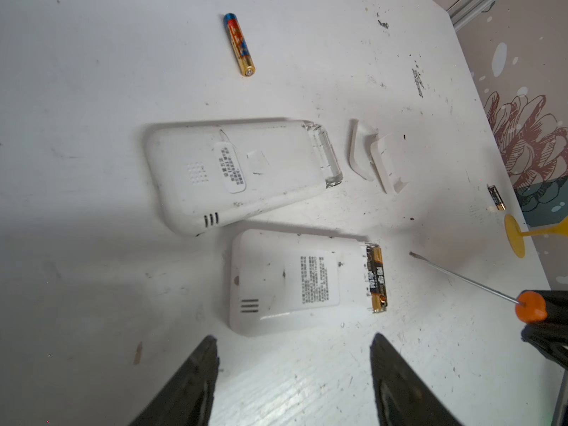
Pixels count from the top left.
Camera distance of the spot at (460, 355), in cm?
24.3 centimeters
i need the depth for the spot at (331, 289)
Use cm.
15.4 centimeters
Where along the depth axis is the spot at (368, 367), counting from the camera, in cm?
17.7 centimeters
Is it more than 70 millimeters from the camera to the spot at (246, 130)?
Yes
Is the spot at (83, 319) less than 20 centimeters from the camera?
Yes
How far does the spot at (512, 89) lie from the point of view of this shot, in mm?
514 millimeters
